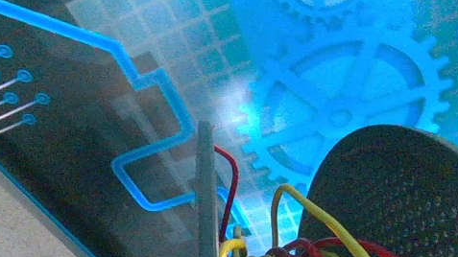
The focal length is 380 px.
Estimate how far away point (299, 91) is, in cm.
50.0
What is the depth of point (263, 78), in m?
0.487
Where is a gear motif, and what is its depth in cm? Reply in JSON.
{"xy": [325, 90], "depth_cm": 49.9}
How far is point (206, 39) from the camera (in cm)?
45.3
